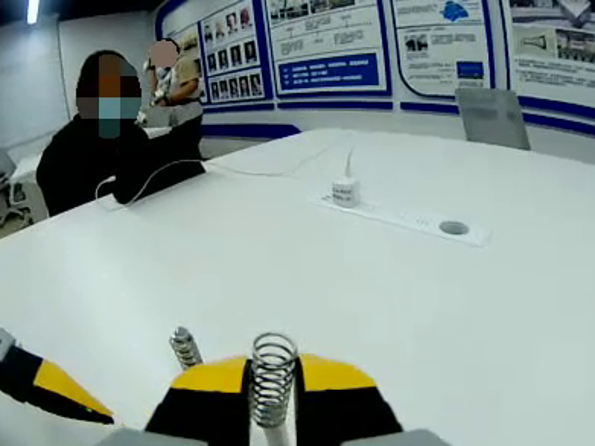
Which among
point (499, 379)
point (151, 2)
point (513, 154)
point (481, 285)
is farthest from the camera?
point (151, 2)

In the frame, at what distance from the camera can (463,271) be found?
303 mm

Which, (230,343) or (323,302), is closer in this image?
(230,343)

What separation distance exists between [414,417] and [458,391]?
0.125ft

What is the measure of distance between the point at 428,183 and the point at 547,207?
22.8 cm

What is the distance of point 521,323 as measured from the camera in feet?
0.721

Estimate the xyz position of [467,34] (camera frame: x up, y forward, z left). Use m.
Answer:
(1.152, 1.537, -1.095)

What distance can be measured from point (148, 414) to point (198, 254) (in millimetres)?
233

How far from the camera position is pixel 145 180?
25.05 inches

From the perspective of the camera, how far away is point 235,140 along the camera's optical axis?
12.081 feet

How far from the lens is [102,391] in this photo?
192 mm

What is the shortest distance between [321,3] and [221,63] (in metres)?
1.539

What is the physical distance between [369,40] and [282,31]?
2.941 ft

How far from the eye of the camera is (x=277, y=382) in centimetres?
10.8

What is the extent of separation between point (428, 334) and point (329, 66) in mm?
2528

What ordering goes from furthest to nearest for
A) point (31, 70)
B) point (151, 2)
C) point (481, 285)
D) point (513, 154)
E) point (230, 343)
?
1. point (151, 2)
2. point (31, 70)
3. point (513, 154)
4. point (481, 285)
5. point (230, 343)

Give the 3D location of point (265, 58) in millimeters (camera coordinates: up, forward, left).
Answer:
(1577, 2774, 290)

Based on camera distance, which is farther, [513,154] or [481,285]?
[513,154]

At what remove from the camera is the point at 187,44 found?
350.3 cm

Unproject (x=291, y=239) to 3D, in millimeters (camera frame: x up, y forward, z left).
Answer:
(-21, 407, 8)

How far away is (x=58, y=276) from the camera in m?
0.351

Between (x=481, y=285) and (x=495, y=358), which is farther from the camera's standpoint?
(x=481, y=285)

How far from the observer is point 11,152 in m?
2.876
